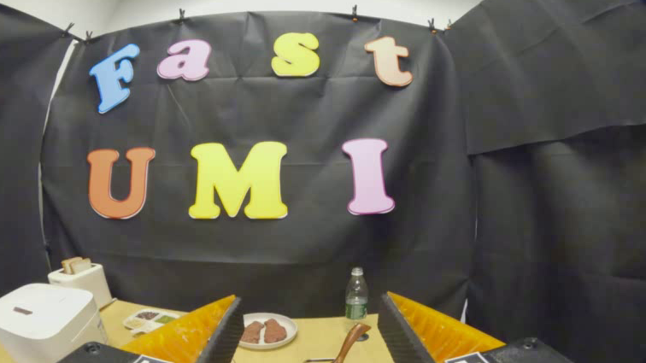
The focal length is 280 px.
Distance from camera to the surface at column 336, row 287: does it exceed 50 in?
no
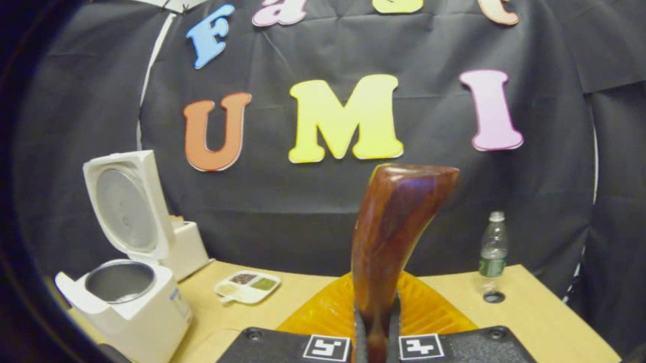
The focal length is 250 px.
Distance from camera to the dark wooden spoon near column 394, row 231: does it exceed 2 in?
yes
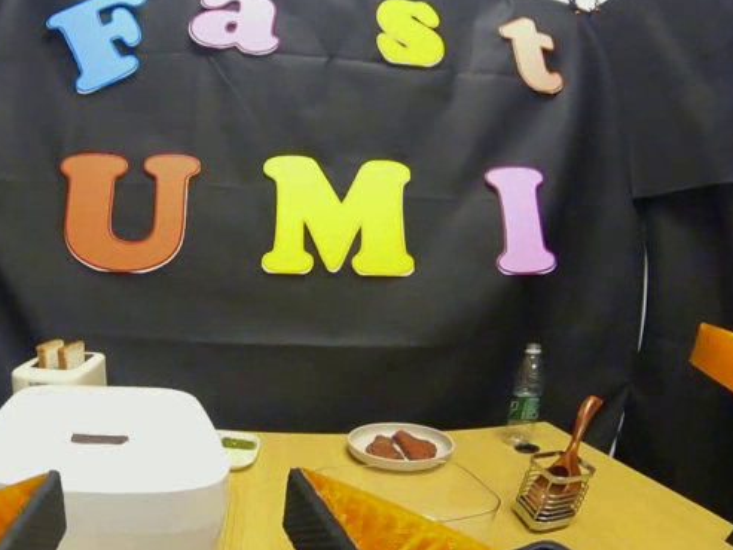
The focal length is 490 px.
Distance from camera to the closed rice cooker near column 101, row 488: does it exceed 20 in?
no
